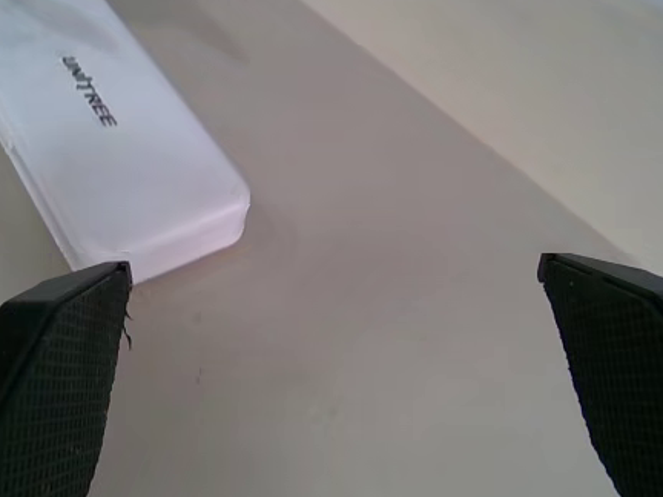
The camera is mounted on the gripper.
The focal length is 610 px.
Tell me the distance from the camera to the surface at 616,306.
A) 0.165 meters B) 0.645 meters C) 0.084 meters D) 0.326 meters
C)
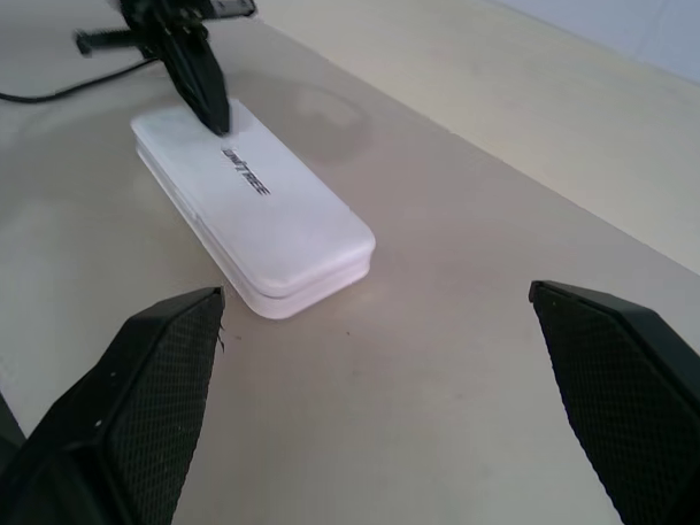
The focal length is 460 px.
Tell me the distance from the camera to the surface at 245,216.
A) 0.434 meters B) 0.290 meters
B)
